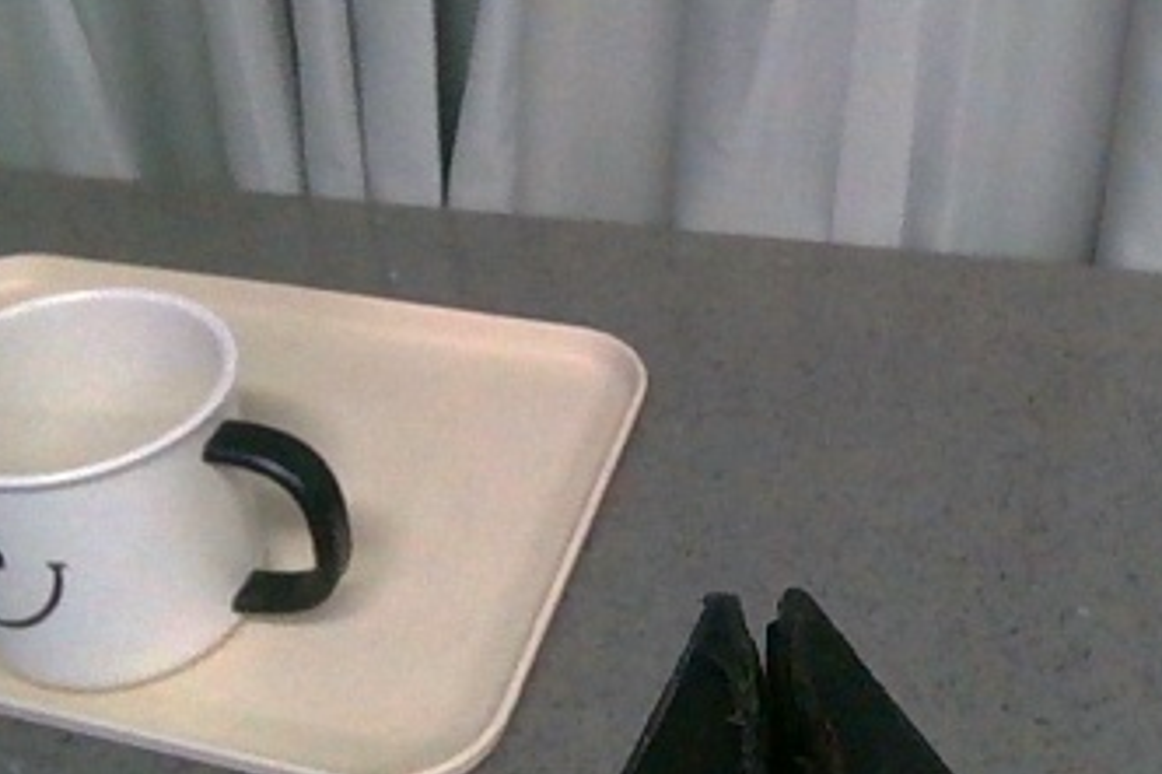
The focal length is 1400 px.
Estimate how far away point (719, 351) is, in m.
0.563
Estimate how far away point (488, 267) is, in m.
0.621
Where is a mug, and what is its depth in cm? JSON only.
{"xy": [68, 429], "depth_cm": 43.0}
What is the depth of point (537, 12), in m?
0.599
